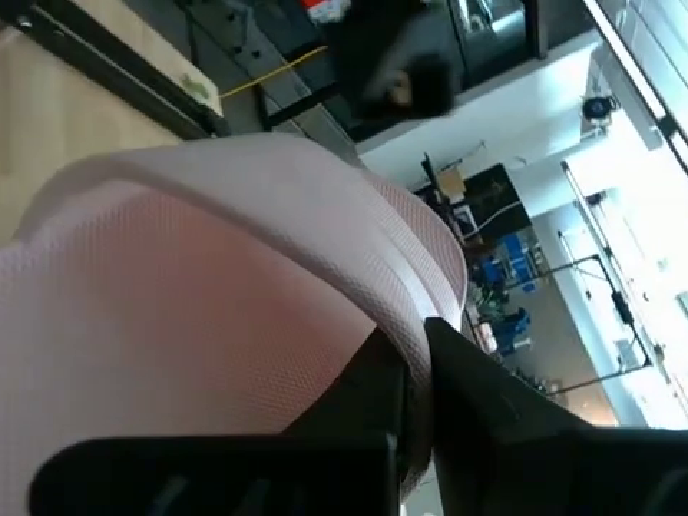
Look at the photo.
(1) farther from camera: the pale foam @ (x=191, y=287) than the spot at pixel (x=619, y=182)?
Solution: Nope
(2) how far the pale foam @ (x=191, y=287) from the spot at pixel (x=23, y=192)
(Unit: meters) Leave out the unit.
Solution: 0.35
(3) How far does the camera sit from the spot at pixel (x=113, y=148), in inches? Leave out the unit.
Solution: 21
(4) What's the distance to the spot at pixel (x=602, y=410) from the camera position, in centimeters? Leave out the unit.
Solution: 407
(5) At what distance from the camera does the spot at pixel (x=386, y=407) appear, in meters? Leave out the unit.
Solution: 0.06
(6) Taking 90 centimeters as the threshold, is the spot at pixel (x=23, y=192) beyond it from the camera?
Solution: Nope
